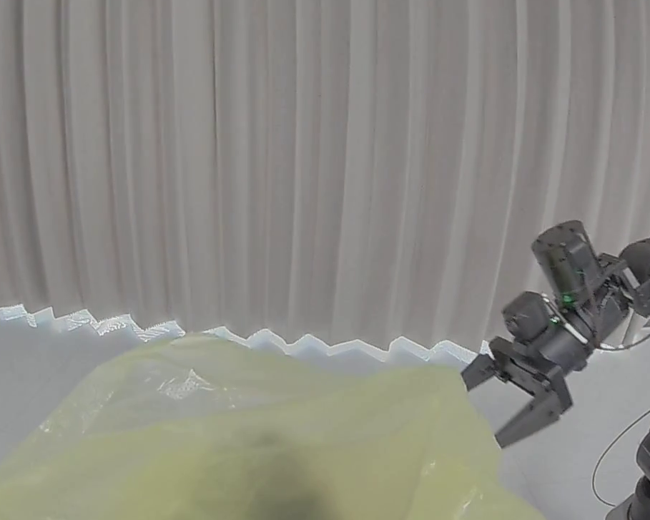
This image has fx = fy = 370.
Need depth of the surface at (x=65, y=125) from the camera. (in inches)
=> 46.6 inches
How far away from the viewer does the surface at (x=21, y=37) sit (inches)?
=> 40.2 inches
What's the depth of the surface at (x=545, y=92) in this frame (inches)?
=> 47.7 inches
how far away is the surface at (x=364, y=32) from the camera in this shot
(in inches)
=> 44.8 inches
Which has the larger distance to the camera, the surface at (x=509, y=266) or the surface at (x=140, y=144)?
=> the surface at (x=509, y=266)
